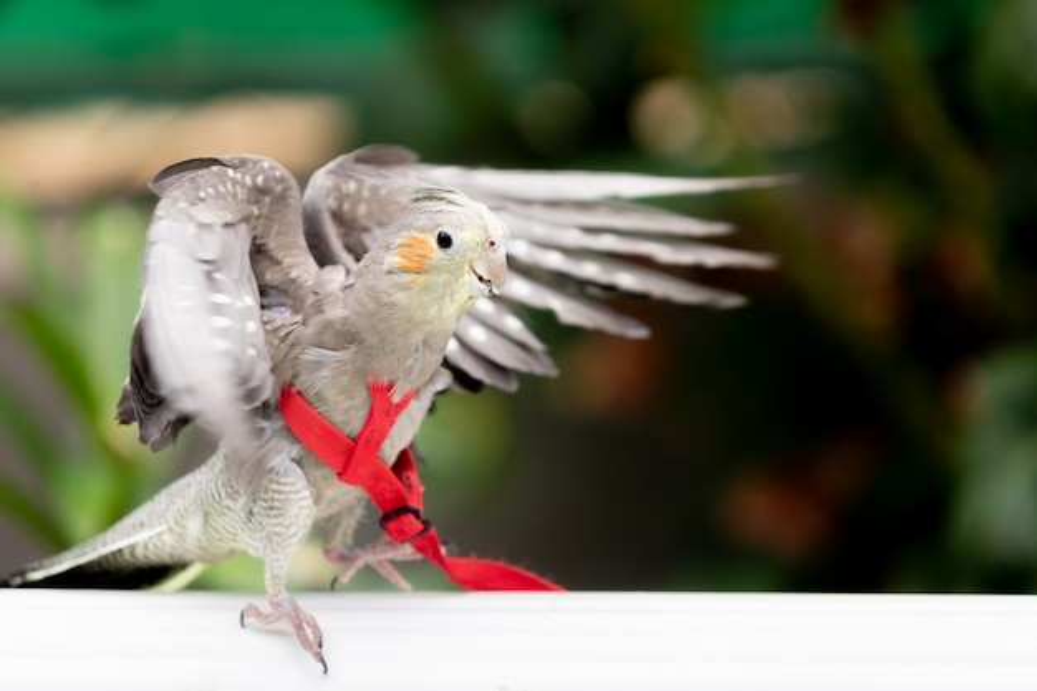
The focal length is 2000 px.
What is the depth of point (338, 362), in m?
0.523
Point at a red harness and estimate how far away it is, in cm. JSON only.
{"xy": [393, 484], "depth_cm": 53.9}
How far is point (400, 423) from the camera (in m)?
0.539
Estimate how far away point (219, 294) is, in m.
0.490
